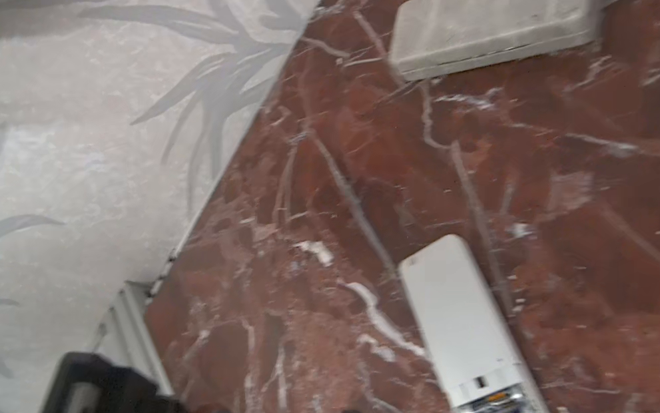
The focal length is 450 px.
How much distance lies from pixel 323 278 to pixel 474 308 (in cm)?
15.4

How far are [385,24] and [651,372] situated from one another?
1.206ft

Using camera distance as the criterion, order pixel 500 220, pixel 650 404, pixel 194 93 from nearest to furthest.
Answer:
pixel 650 404 → pixel 500 220 → pixel 194 93

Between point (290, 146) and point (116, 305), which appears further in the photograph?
point (116, 305)

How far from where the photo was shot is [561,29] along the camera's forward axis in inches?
13.43

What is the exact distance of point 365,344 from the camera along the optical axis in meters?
0.395

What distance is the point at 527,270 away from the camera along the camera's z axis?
13.24 inches

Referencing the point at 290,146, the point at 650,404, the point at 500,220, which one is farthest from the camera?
the point at 290,146

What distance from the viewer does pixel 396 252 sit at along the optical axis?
40.3 centimetres

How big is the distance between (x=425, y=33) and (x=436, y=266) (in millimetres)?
196

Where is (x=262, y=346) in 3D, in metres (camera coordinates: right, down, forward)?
(-0.072, 0.133, 0.465)

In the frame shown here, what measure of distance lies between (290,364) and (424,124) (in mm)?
245

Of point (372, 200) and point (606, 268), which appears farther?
point (372, 200)

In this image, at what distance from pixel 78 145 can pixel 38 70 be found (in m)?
0.101

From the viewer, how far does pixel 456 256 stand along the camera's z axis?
13.84 inches

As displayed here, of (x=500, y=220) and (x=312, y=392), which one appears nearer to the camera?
(x=500, y=220)

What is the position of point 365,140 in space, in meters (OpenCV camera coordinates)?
(0.034, -0.064, 0.462)

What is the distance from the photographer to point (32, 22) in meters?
0.471

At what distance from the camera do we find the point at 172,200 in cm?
67.2

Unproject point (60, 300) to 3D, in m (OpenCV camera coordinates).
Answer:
(-0.398, 0.128, 0.631)

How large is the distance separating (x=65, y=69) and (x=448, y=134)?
1.481 ft

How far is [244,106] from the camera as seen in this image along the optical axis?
2.227ft

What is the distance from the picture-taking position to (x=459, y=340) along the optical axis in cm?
33.2
